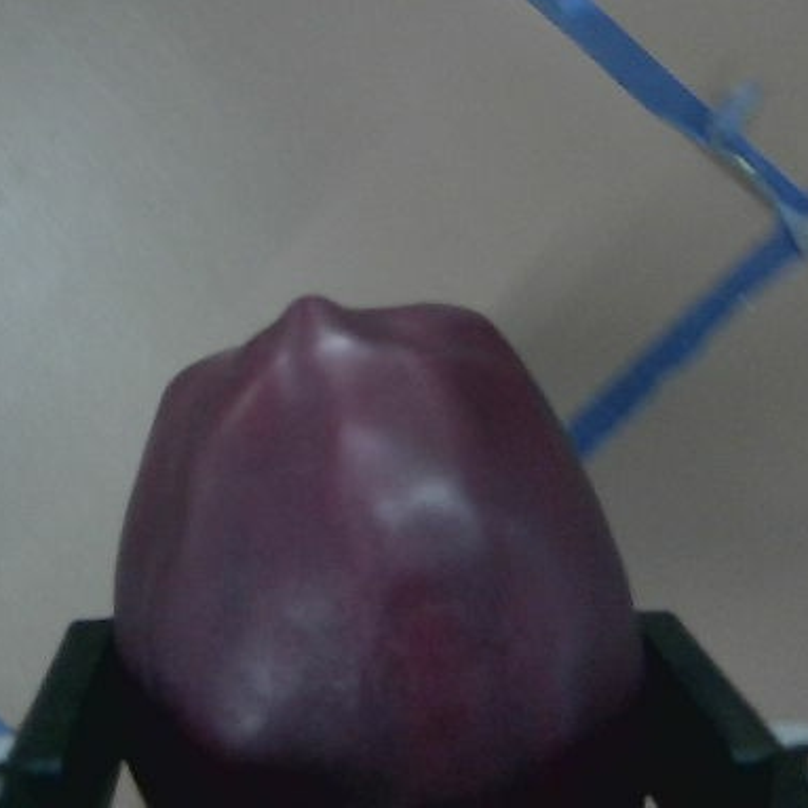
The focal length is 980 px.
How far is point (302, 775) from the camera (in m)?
0.12
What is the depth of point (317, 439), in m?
0.13
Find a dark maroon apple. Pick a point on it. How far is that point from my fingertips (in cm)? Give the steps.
Where the fingertips would meet: pixel (367, 655), depth ≈ 16.0 cm
Dark maroon apple: pixel (372, 608), depth ≈ 12.2 cm
Forward = object depth - fingertip depth = 12.2 - 16.0 = -3.8 cm
Right of the fingertips ≈ -0.2 cm
Down from the fingertips ≈ -1.9 cm
Total distance = √(forward² + right² + down²) = √((-3.8)² + (-0.2)² + (-1.9)²) = 4.3 cm
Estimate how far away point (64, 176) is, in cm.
25.0
